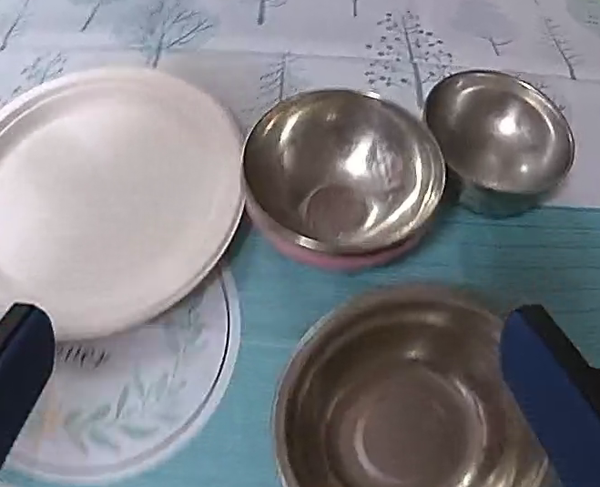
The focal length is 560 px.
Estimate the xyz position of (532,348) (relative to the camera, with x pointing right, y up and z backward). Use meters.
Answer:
(0.045, -0.022, -0.102)

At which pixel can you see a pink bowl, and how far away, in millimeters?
[344, 174], 355 millimeters

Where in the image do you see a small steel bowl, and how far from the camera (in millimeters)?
(499, 137), 380 millimeters

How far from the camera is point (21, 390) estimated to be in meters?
0.10

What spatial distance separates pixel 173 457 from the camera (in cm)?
29.7

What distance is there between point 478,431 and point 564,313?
10.9cm

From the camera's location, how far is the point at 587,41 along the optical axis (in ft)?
1.61

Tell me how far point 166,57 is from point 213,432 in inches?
12.31

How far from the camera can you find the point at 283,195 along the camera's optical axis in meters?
0.34

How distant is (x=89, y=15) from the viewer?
1.571 feet

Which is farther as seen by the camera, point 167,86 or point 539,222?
point 167,86

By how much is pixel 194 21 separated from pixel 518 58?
0.31 meters

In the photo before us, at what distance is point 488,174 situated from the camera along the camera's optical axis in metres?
0.37

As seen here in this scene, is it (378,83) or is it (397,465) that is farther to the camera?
(378,83)

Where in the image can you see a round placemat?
[130,397]

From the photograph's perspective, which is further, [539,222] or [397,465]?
[539,222]

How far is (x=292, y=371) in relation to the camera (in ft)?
0.91

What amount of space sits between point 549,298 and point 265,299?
19.2 cm

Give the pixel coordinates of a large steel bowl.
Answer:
(408, 410)

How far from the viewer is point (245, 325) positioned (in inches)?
13.39

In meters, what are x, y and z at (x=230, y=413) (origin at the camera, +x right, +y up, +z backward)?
(-0.039, -0.100, -0.313)
